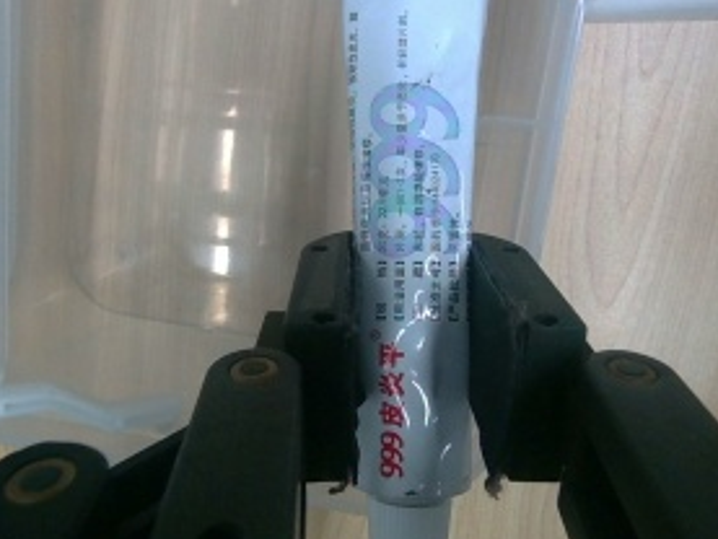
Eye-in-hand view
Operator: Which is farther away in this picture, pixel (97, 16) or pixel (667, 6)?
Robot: pixel (97, 16)
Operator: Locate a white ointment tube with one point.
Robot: (410, 187)
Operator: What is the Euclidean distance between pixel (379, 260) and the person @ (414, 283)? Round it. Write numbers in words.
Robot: no person in this image
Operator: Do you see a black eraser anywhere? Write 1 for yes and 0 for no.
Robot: 0
